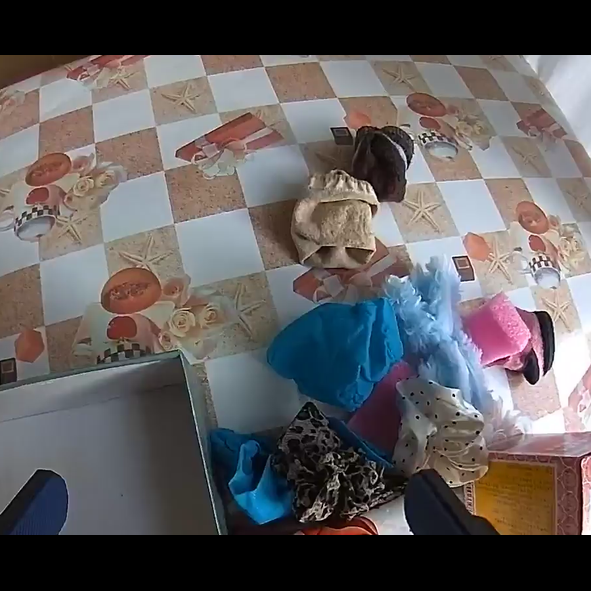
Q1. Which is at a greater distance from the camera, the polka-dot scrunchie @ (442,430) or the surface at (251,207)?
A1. The surface at (251,207)

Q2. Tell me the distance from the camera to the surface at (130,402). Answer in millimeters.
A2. 287mm

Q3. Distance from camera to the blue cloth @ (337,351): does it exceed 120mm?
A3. Yes

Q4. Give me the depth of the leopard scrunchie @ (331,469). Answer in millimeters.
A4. 230mm

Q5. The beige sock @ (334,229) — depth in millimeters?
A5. 326mm

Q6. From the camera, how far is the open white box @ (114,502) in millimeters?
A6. 260mm

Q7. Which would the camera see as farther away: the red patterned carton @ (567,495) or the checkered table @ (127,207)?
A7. The checkered table

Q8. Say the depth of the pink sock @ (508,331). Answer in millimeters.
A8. 281mm

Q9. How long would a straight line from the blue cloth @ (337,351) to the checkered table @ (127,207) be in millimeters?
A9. 233mm

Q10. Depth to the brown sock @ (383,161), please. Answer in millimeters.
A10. 328mm

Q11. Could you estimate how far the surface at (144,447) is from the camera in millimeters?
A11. 278mm

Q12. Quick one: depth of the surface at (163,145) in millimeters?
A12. 370mm

